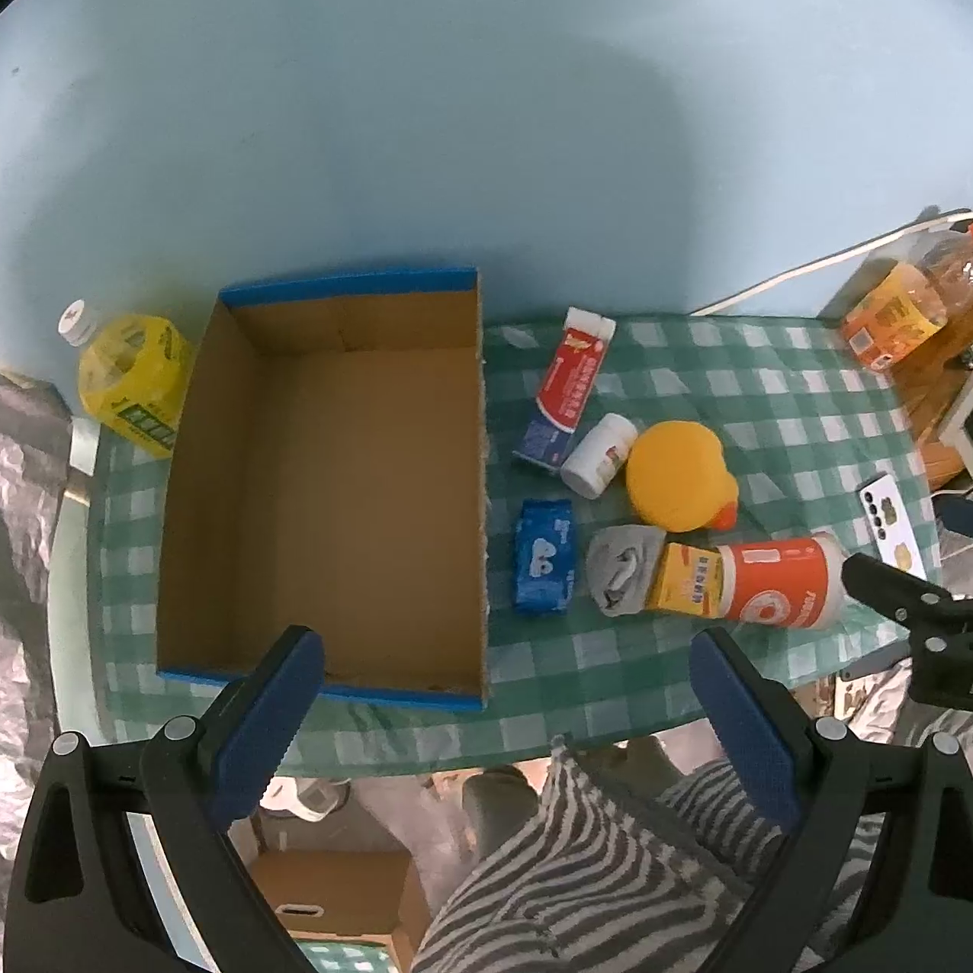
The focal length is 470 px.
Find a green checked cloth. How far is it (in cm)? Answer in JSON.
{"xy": [806, 425], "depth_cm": 40.4}
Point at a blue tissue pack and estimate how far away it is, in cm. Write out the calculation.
Pixel: (544, 586)
Edge pixels: (545, 500), (545, 612)
Apparent size = 612 - 500 = 112 px
Real size: about 8.5 cm
Depth = focal length * real size / apparent size = 470 * 8.5 / 112 = 35.7 cm
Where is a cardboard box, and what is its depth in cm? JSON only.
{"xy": [327, 493], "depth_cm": 36.3}
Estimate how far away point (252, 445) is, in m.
0.372
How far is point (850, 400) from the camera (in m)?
0.410
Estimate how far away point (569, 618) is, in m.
0.356
